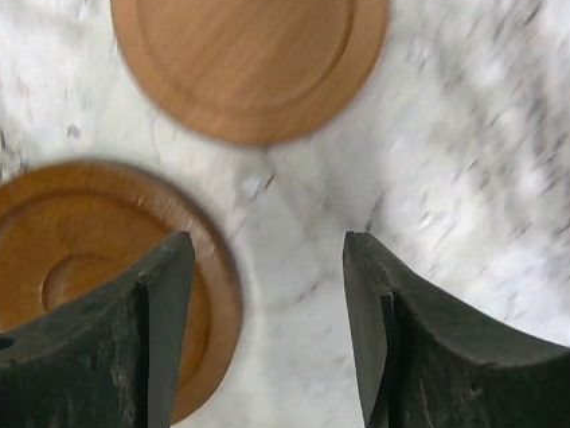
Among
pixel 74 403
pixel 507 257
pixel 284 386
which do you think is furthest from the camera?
pixel 284 386

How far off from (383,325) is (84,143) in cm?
14.0

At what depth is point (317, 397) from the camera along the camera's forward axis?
21.0cm

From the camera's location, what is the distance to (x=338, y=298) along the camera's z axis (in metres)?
0.20

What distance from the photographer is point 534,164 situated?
0.576ft

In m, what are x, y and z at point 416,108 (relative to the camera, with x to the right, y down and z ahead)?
(0.044, -0.035, 0.174)

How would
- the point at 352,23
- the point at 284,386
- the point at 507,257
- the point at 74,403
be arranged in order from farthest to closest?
1. the point at 284,386
2. the point at 507,257
3. the point at 352,23
4. the point at 74,403

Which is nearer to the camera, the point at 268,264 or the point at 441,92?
the point at 441,92

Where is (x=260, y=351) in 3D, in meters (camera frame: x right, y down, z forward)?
(-0.009, 0.052, 0.207)

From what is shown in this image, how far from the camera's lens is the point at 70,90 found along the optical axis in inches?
7.27

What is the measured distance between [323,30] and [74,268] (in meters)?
0.12

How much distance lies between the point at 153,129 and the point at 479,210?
0.383ft

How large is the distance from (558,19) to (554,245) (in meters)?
0.08

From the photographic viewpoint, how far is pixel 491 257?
7.34 inches

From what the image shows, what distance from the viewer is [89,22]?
0.18m

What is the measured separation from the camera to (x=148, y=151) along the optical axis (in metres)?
0.19

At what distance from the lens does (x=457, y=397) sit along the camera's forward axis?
0.06 meters

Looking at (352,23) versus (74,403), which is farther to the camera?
(352,23)

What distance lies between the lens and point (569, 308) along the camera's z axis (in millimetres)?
189

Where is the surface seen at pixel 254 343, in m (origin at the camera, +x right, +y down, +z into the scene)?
(-0.011, 0.049, 0.206)

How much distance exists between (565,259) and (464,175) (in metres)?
0.05

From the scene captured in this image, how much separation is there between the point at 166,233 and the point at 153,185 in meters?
0.02

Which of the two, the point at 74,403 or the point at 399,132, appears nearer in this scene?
the point at 74,403
